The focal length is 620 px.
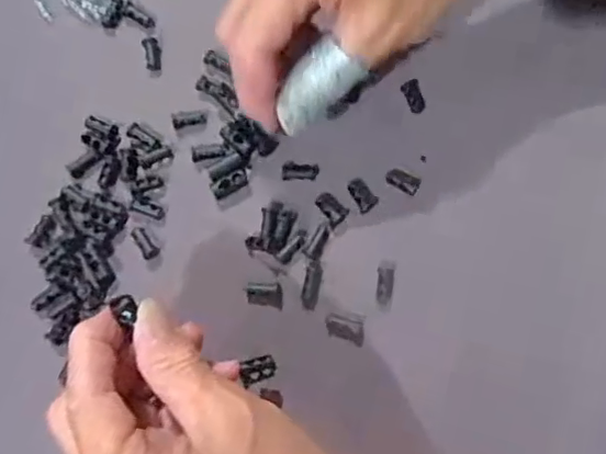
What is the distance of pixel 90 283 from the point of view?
11.83 inches

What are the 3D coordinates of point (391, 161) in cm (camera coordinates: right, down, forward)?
(4.5, -3.3, 31.2)

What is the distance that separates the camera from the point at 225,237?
309mm

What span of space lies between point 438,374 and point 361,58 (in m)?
0.149

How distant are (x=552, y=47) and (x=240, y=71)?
0.178 m

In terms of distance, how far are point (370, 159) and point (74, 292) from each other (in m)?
0.157

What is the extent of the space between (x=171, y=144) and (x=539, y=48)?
20.3 centimetres

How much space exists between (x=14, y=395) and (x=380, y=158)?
528 millimetres

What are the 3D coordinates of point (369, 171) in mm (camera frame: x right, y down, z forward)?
(34, -28, 310)

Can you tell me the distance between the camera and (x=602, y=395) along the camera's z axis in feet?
0.899

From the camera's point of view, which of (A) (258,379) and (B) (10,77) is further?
(B) (10,77)

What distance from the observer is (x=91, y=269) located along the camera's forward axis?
30.1 cm

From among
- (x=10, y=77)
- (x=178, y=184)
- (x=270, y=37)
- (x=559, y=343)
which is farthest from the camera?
(x=10, y=77)

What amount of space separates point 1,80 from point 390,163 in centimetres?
55.3

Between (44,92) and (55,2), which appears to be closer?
(55,2)

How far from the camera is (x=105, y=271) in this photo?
0.990ft

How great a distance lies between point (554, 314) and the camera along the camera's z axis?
0.945 ft

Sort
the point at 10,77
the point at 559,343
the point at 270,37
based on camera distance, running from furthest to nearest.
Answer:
the point at 10,77 > the point at 559,343 > the point at 270,37

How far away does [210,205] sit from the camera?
31.4 centimetres

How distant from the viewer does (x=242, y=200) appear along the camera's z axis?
0.313m

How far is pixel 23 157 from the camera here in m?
0.722

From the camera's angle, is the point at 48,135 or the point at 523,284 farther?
the point at 48,135

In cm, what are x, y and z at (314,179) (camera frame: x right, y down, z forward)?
(0.6, -2.4, 31.1)
